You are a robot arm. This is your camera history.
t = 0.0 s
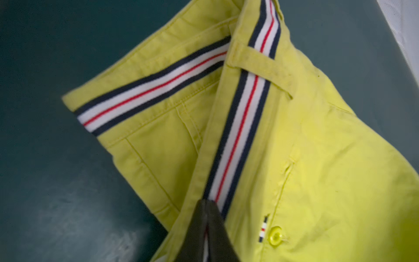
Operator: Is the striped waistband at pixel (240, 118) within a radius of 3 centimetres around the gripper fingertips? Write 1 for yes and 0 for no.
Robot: 0
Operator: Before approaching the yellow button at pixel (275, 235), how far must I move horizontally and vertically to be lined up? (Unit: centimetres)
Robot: 6.0 centimetres to the right / 5.1 centimetres down
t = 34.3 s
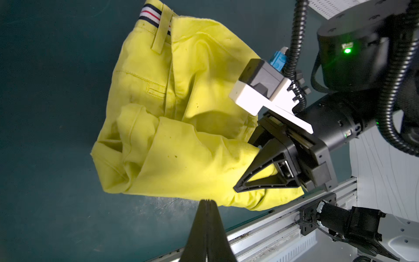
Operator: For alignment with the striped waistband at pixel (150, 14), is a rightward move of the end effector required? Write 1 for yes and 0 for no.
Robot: 0
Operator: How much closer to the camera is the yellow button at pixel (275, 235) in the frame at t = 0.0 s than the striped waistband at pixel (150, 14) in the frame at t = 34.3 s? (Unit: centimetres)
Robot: 3.0 centimetres
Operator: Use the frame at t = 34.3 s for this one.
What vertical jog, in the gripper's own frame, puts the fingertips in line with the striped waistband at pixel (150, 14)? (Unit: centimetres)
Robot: 11.9 centimetres up
